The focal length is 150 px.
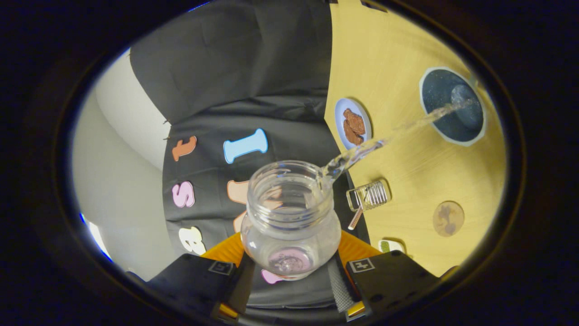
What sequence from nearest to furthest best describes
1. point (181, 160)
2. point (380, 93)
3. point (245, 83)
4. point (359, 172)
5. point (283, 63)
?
point (380, 93) → point (359, 172) → point (283, 63) → point (245, 83) → point (181, 160)

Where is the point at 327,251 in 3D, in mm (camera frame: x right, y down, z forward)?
(24, 68, 88)

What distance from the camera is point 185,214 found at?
2.604 ft

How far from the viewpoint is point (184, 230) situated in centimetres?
76.3

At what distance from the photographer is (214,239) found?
0.718 m

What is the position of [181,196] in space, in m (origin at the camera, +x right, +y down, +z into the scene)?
(-0.825, 0.231, 0.843)

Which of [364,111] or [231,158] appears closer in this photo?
[364,111]

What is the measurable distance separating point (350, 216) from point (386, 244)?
0.320 meters

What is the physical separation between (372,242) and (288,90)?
3.730ft

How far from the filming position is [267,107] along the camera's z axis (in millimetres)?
931

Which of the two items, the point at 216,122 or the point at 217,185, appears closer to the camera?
the point at 217,185

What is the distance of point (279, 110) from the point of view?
911 millimetres

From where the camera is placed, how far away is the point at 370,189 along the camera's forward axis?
1.159 ft

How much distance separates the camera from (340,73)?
1.251ft

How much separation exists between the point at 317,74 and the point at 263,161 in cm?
72.1

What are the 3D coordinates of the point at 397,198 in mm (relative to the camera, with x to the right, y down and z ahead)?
(263, 85, 305)

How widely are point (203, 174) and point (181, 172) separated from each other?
0.278 m

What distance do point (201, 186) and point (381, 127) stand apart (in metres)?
1.010

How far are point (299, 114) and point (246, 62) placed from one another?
1.693 feet

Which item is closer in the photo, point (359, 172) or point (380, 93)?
point (380, 93)

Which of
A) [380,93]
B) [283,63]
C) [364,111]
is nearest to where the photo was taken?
[380,93]

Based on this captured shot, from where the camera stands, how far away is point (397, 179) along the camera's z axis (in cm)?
29.3

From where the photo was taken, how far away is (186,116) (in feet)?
3.354
